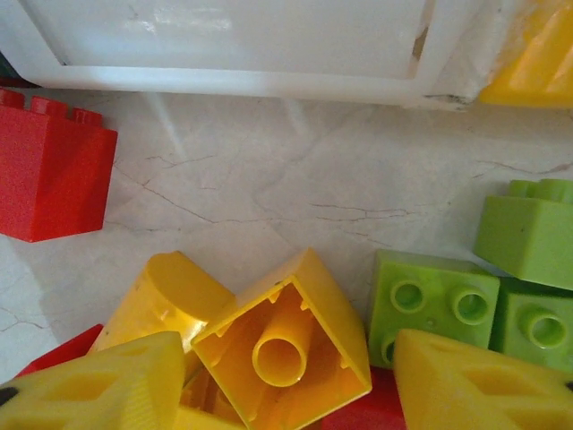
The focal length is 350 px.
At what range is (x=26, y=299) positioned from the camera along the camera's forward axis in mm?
144

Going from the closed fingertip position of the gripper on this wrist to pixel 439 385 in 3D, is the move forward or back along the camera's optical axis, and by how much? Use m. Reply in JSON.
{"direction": "back", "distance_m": 0.025}

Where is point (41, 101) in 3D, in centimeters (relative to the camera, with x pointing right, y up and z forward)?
(-7.1, 3.4, 10.3)

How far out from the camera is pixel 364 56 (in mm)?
78

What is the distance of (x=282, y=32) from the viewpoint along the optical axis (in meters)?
0.078

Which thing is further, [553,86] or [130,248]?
[130,248]

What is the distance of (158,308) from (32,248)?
0.078m

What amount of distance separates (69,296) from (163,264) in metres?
0.056

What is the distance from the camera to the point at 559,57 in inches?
2.65

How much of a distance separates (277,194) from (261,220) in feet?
0.035

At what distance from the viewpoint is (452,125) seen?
110mm

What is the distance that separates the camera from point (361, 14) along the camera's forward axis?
0.072 metres

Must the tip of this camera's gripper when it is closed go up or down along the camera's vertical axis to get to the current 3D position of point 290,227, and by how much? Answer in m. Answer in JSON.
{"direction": "up", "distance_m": 0.031}

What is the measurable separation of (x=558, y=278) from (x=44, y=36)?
5.38 inches

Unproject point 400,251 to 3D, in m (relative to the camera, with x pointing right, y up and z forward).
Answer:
(0.039, -0.012, 0.116)

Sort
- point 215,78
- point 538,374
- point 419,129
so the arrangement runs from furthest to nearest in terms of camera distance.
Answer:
1. point 419,129
2. point 215,78
3. point 538,374

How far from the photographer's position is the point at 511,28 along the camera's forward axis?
0.213ft

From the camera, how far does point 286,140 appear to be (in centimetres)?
11.9

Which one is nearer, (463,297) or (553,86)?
(553,86)

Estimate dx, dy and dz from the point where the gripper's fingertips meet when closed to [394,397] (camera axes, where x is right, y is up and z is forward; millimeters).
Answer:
(29, -14, 1)

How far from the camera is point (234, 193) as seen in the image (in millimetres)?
124

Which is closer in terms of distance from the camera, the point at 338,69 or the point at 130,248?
the point at 338,69

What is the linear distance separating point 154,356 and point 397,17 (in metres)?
0.087

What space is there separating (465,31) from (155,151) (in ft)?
0.337

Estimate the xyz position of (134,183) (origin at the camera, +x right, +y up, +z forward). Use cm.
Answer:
(-5.5, 1.2, 13.1)

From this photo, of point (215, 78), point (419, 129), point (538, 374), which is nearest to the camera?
point (538, 374)

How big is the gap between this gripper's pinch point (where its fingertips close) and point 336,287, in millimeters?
28
